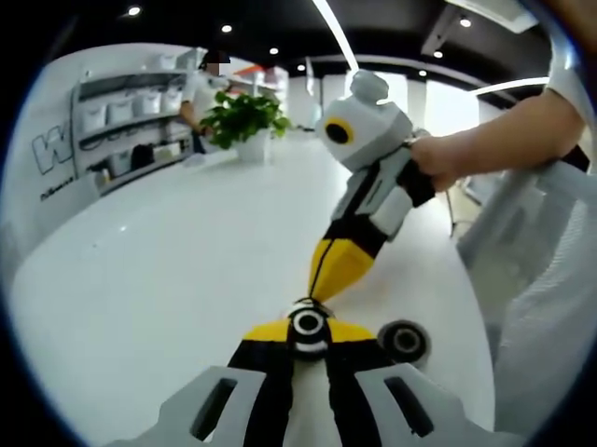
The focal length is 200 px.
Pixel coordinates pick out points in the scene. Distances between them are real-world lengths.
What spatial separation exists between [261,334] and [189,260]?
6.74 inches

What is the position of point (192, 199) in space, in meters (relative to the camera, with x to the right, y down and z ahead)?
(-0.249, -0.065, 0.388)

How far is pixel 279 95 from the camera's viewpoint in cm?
374.0

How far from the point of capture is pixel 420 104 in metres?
3.564

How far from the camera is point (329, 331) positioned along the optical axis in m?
0.097

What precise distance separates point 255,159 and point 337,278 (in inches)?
27.74

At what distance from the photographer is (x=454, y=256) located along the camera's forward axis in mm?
206

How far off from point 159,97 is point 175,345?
7.688 ft

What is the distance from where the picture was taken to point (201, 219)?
30.1cm

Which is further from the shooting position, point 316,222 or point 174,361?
point 316,222

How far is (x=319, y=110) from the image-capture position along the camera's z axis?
1.889 metres

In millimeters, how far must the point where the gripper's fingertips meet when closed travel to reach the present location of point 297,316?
13

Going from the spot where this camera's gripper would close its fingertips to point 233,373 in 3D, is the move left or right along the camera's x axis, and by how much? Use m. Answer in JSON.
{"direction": "left", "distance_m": 0.029}

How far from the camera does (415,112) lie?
12.137ft

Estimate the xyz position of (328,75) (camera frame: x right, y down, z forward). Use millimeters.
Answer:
(615, -3995, 4025)

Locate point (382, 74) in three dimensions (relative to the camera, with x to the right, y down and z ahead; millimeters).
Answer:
(1928, -3831, 3548)

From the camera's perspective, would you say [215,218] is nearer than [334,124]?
No

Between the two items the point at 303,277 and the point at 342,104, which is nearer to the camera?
the point at 342,104

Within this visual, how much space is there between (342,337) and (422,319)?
0.099 m

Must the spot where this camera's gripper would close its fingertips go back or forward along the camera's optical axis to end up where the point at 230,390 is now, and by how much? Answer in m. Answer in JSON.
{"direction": "back", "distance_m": 0.067}

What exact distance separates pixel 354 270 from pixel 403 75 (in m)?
5.549

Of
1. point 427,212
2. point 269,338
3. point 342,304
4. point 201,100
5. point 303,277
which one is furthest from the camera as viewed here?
point 201,100

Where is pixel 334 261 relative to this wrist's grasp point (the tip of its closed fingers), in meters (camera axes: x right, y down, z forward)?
(0.016, -0.037, 0.014)

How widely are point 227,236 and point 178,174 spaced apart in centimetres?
61.2

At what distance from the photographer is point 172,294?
15.8cm

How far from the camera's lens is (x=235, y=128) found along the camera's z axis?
2.041 ft

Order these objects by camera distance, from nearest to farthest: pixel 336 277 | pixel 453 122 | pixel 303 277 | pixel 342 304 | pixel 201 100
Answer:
pixel 336 277
pixel 342 304
pixel 303 277
pixel 201 100
pixel 453 122
